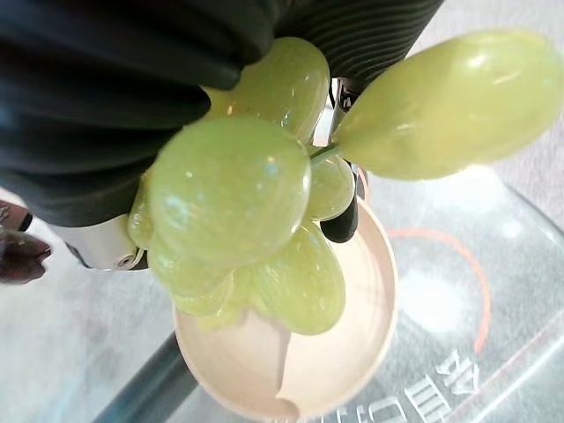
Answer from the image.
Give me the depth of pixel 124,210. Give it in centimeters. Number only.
7.6

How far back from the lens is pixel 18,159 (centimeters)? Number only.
5.2

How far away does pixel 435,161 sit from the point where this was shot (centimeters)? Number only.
7.5

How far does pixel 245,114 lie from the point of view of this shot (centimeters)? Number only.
7.8

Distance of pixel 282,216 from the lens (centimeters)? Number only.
6.2

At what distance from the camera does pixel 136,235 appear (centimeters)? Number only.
8.0

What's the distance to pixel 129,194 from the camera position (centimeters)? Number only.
7.1

